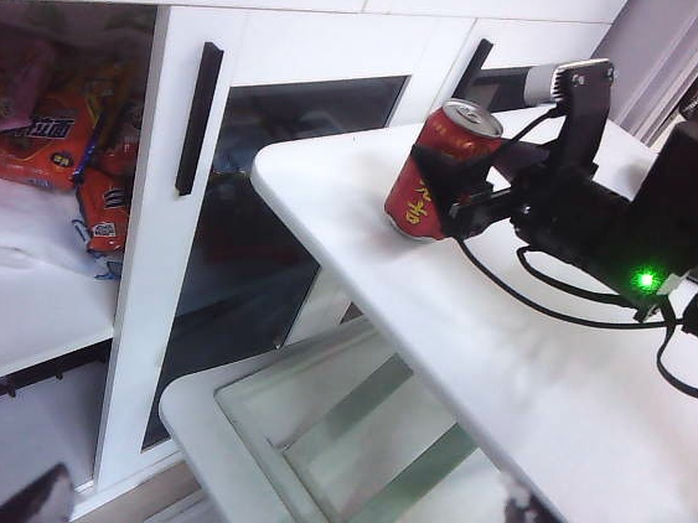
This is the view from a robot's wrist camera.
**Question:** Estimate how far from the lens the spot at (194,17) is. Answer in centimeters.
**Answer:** ~42.5 centimeters

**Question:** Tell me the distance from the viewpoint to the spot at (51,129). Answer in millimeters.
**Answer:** ~701 millimeters

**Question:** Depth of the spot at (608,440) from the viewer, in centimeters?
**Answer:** ~40.9 centimeters

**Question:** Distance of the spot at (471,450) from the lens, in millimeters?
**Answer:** ~666 millimeters

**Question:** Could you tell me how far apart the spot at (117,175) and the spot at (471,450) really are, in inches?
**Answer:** ~22.1 inches

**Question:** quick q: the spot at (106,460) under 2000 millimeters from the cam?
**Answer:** yes

